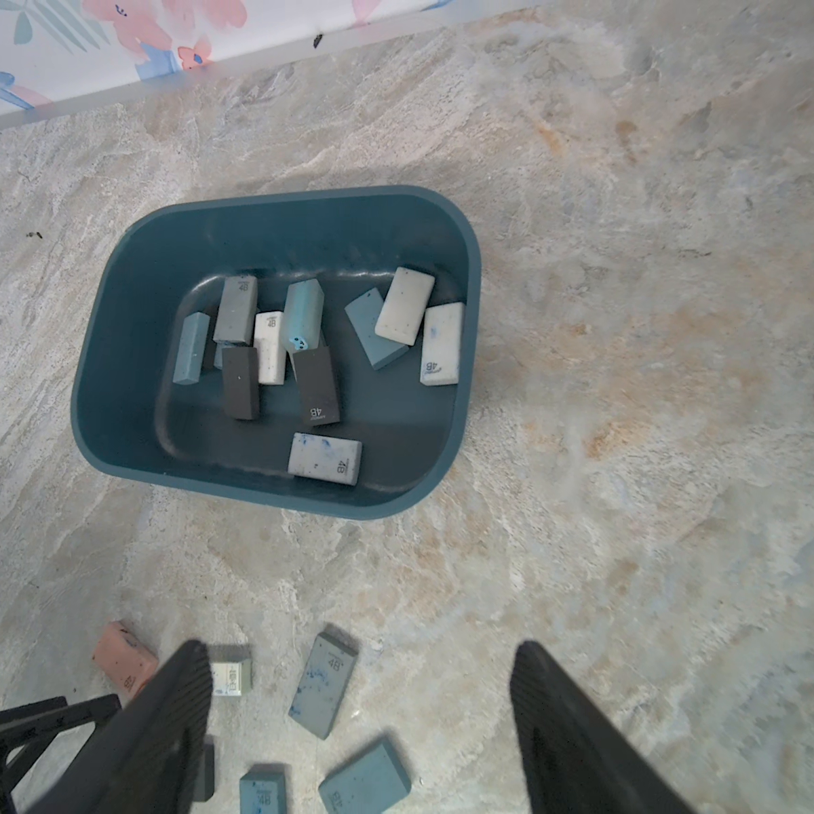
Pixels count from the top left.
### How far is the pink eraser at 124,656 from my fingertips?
Around 28 cm

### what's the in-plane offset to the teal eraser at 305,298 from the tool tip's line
4 cm to the left, 2 cm up

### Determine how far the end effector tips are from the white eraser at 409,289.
Around 22 cm

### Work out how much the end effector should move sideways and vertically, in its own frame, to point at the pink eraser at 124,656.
16 cm to the left, 18 cm down

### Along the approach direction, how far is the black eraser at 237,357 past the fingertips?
Around 22 cm

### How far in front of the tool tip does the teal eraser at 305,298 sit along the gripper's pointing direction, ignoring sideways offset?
Around 22 cm

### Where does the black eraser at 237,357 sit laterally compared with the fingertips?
9 cm to the left

